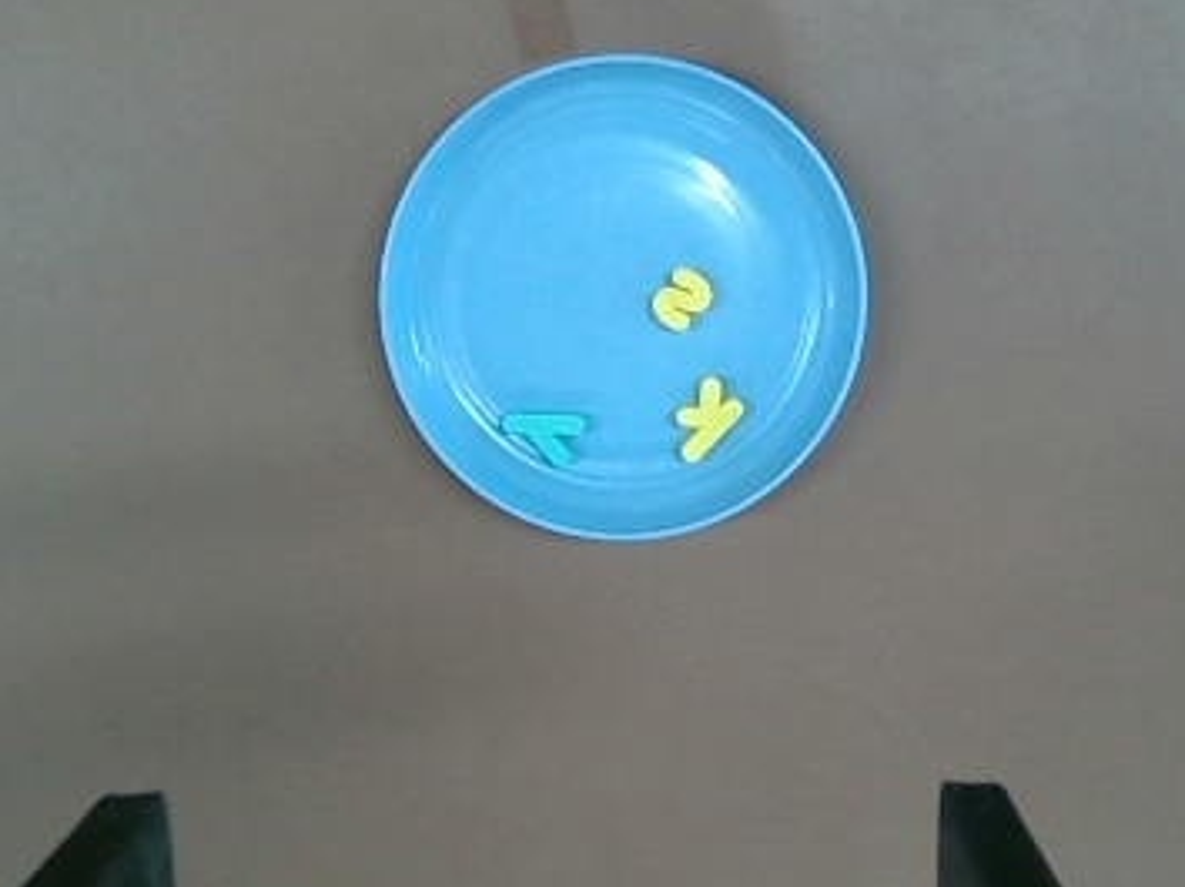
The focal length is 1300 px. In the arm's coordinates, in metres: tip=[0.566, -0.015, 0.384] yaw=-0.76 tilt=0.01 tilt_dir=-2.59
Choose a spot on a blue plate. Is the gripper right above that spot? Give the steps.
Blue plate: at (600, 175)
Where the gripper would land: (623, 378)
Offset right in the image ≈ -0.007 m
Offset up in the image ≈ 0.084 m
Image right, in the arm's axes = (cos(yaw), sin(yaw)) = (cos(-0.76), sin(-0.76)) = (0.725, -0.689)
Image up, in the arm's axes = (-sin(yaw), cos(yaw)) = (0.689, 0.725)
Move = offset right * image right + offset up * image up = -0.007 * (0.725, -0.689) + 0.084 * (0.689, 0.725) = (0.053, 0.066) m
New position = tip + move = (0.566, -0.015) + (0.053, 0.066) = (0.619, 0.051) m
Distance to move = sqrt(0.053^2 + 0.066^2) = 0.085 m
Lined up (within 0.02 m)? 0.085 >= 0.02, so no
